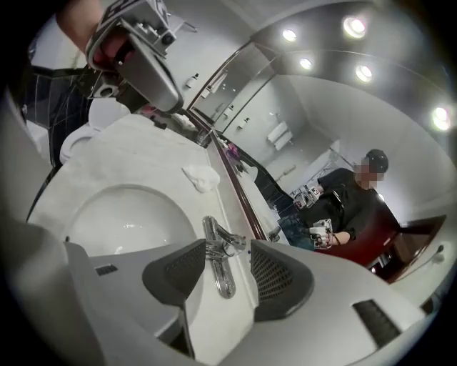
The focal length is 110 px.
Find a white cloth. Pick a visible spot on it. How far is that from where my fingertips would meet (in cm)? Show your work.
Where the fingertips would meet: pixel (222, 235), depth ≈ 10.7 cm
White cloth: pixel (203, 177), depth ≈ 47.6 cm
Ahead = object depth - fingertip depth = 47.6 - 10.7 = 36.9 cm
Right of the fingertips ≈ -10.9 cm
Down from the fingertips ≈ -8.5 cm
Distance = √(ahead² + right² + down²) = √(36.9² + (-10.9)² + (-8.5)²) = 39.4 cm
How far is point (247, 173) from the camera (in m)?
1.277
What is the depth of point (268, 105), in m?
1.182
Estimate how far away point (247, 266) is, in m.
0.307
